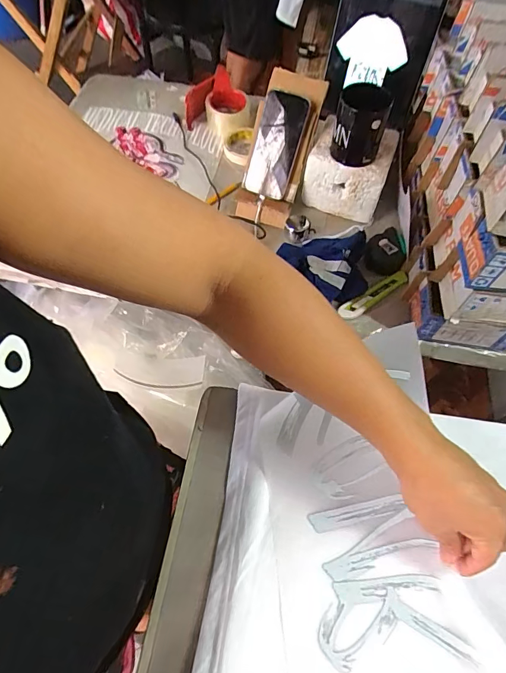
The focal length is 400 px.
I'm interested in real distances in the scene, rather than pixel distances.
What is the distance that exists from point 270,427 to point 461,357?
41.3 cm

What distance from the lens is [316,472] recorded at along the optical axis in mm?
399

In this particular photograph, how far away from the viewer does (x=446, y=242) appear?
1.953 ft

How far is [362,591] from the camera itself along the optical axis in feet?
1.189

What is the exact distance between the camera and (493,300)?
1.700 ft

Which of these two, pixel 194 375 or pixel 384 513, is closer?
pixel 384 513

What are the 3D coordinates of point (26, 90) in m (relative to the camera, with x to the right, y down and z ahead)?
(-0.104, -0.114, 0.190)

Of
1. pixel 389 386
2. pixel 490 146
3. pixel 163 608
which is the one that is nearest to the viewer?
pixel 389 386

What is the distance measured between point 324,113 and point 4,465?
793 mm

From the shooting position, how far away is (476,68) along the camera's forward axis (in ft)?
1.780

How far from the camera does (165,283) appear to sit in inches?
10.40

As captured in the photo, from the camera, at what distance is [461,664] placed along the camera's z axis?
335 millimetres

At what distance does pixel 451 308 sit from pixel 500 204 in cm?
17.1

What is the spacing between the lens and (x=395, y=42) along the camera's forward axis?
0.630 metres

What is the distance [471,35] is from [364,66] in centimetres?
18.3

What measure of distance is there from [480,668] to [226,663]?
219mm

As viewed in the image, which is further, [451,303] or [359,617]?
[451,303]

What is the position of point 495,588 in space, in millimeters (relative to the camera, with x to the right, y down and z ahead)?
(227, 237, 362)

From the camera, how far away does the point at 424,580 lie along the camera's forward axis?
1.201ft

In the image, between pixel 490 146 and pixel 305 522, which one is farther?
pixel 490 146

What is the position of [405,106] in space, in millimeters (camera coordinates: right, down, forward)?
(302, -455, 791)

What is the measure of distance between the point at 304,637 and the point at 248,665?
53mm

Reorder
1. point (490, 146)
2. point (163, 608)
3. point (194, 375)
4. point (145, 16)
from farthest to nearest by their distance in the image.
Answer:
point (145, 16), point (194, 375), point (490, 146), point (163, 608)
